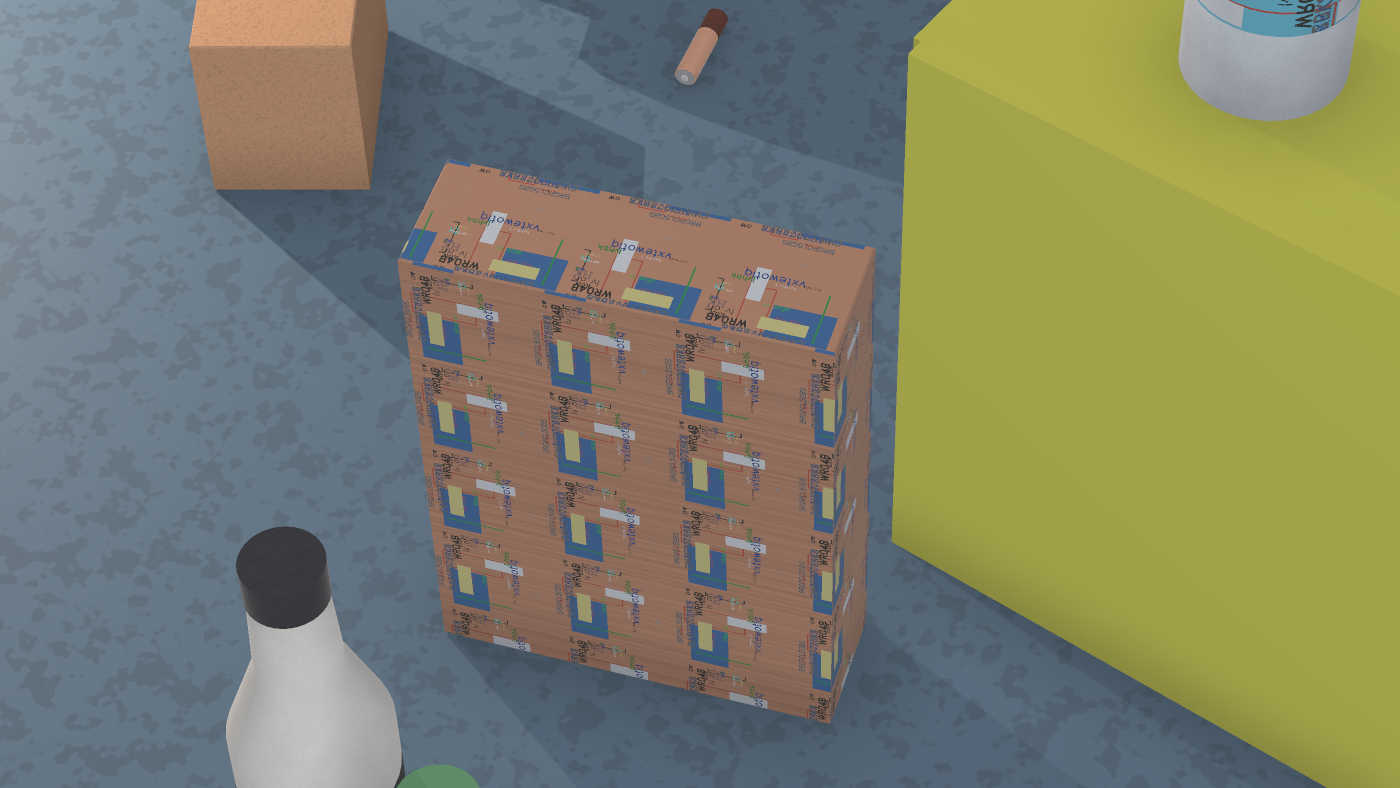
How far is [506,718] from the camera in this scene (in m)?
1.383

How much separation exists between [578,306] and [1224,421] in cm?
23.7

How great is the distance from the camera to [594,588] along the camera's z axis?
1.356 m

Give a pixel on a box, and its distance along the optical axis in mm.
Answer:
[644,434], 1274 mm

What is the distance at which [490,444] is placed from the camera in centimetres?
130.7

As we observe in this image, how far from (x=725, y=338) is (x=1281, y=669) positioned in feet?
0.879

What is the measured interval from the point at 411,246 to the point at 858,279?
0.162m

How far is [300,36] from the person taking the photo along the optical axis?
151.3cm

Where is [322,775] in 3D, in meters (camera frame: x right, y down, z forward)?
(-0.130, 0.132, 1.191)

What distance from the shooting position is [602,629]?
1.375m

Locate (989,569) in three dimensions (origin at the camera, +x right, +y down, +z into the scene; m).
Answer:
(0.118, 0.071, 1.404)

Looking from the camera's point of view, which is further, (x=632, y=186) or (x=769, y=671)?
(x=632, y=186)

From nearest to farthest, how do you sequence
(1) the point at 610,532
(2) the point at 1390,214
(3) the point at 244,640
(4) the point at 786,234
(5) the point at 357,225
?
(2) the point at 1390,214 < (4) the point at 786,234 < (1) the point at 610,532 < (3) the point at 244,640 < (5) the point at 357,225

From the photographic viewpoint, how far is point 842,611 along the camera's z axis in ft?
4.413

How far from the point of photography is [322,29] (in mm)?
1516

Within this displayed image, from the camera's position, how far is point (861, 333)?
1251mm

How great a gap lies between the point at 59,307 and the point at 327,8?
179 millimetres

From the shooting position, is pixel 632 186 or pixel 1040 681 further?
pixel 632 186
